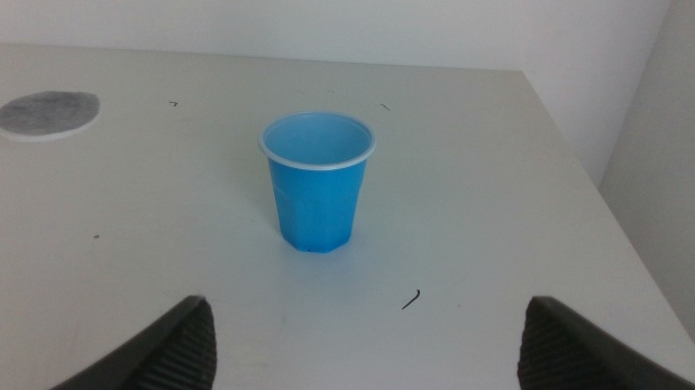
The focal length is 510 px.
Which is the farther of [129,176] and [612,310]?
[129,176]

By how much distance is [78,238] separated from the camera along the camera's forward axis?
333 millimetres

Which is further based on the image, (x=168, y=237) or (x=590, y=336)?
(x=168, y=237)

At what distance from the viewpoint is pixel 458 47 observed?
0.61 meters

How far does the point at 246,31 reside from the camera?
60.7 centimetres

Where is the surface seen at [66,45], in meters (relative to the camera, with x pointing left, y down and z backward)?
(0.347, -0.185, -0.624)

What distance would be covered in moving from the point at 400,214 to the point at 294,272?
9.6 centimetres

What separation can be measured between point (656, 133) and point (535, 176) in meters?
0.25

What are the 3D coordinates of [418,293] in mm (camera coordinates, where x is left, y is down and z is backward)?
(-43, 59, -306)

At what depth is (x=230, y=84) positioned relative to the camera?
0.55m

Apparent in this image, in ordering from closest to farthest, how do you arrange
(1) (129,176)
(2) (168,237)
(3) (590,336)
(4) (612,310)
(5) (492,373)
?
(3) (590,336) → (5) (492,373) → (4) (612,310) → (2) (168,237) → (1) (129,176)

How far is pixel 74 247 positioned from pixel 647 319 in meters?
0.35

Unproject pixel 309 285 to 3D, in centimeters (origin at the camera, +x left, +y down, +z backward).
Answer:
(2.3, 5.5, -30.7)

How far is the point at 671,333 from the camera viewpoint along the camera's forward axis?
0.29 meters

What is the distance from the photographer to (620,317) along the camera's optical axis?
11.84 inches

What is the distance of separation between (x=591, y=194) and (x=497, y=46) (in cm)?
26.8

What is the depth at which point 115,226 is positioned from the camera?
34.4 centimetres

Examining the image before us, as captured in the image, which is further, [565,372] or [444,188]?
[444,188]

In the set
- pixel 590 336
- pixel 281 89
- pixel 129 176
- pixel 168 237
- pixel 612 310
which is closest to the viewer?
pixel 590 336

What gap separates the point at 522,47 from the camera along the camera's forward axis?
609 mm

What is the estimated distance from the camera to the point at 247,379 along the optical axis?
252 millimetres

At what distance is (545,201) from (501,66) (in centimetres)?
27.9

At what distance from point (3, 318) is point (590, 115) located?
2.128ft
